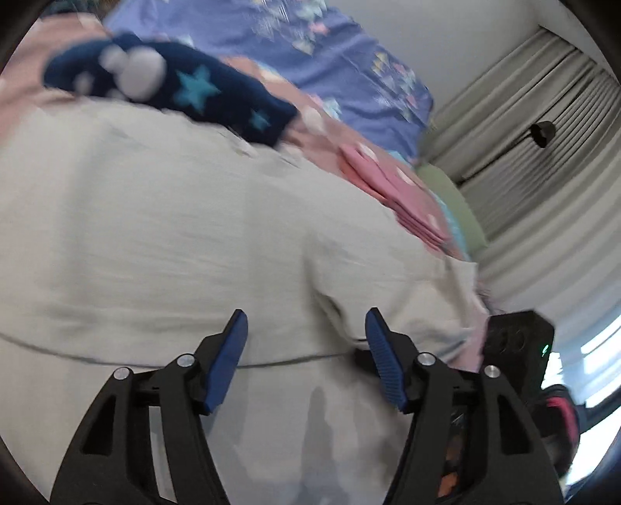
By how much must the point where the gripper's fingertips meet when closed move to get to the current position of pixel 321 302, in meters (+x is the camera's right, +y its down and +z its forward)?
(0.010, -0.001, 0.038)

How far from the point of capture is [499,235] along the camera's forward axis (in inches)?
38.79

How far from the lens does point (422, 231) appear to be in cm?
40.3

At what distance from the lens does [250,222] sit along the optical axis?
0.576 ft

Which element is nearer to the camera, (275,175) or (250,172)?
(250,172)

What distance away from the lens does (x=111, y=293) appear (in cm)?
9.1

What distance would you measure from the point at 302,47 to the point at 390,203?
0.742 meters

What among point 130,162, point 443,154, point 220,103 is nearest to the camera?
point 130,162

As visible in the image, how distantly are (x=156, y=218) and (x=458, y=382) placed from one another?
6.90 inches

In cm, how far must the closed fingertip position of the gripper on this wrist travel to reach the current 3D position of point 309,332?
3.3

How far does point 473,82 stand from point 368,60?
0.988 metres

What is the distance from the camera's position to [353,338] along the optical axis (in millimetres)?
156

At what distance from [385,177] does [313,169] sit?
345mm

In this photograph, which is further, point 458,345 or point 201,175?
point 458,345

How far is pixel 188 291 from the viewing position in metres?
0.121

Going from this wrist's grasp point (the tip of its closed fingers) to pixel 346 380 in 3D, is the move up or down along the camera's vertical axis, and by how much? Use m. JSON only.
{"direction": "down", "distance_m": 0.055}

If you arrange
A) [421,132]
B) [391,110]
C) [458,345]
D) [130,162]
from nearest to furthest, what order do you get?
[130,162]
[458,345]
[391,110]
[421,132]

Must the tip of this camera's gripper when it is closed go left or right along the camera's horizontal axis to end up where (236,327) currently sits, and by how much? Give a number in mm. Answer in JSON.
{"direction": "left", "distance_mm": 31}

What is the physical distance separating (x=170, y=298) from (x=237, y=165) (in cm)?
13.5

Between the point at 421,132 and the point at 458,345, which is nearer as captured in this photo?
the point at 458,345

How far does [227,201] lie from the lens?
0.562ft

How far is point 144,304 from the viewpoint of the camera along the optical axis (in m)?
0.101

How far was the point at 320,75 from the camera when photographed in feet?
2.384

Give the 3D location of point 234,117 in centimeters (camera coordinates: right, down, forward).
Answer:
(-9.1, -16.9, 25.2)

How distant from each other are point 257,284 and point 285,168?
146mm

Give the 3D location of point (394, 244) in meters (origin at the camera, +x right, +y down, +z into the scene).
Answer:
(0.108, -0.012, 0.284)

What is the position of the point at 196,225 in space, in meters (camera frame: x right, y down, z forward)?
(-0.074, -0.019, 0.146)
